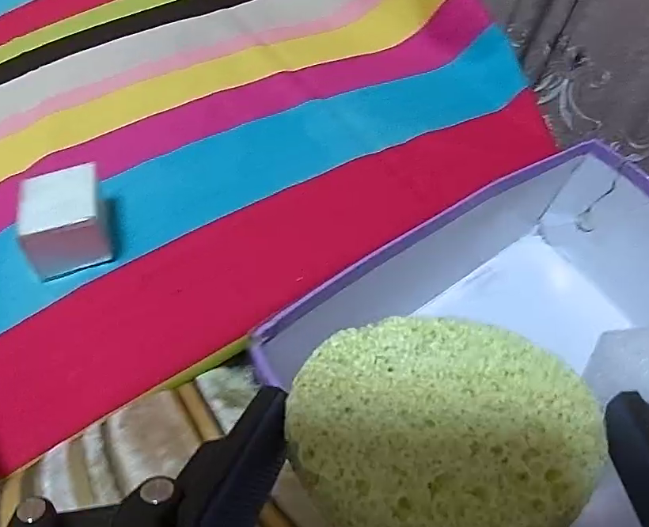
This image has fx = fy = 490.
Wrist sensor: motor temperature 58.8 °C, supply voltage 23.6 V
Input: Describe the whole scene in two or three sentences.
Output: A black gripper is at a yellow-green sponge with a porous surface, above an open box with a white inside and a purple rim. Beside the box lies a brightly striped cloth with a small white cube on it. Patterned grey fabric shows at the top right, and cream and brown striped fabric at the bottom left.
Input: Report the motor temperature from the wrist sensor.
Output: 58.8 °C
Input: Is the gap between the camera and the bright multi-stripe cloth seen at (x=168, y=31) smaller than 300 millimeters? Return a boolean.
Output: false
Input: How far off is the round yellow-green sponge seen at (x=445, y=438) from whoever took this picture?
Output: 98 millimeters
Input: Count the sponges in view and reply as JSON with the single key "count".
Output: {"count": 1}
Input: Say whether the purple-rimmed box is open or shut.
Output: Open
